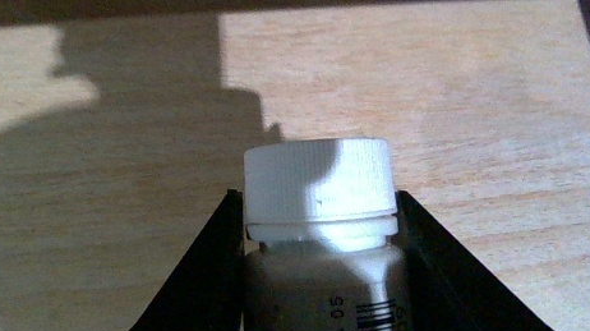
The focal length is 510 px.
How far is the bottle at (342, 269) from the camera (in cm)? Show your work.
Actual size: about 2.6 cm
Opposite edges: (244, 275), (405, 266)
Size in pixels = sqrt((405 - 244)^2 + (275 - 266)^2) = 161 px
Depth = focal length * actual size / size in pixels = 510 * 2.6 / 161 = 8.2 cm
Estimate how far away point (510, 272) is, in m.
0.187
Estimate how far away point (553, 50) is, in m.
0.217
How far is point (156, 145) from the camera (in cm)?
19.6
